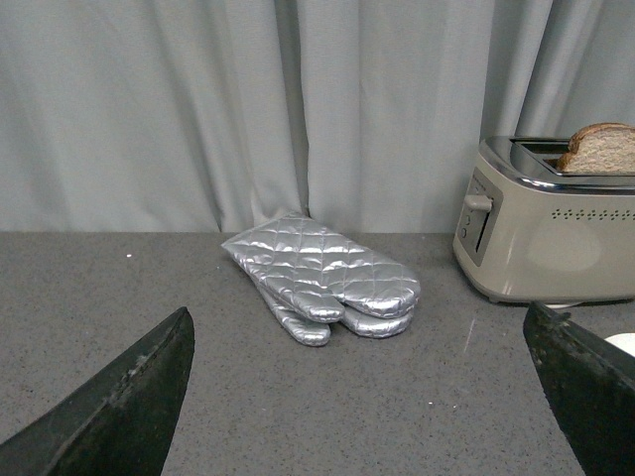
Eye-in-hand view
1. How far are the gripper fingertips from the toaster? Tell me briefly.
The gap from the gripper tips to the toaster is around 17.4 inches.
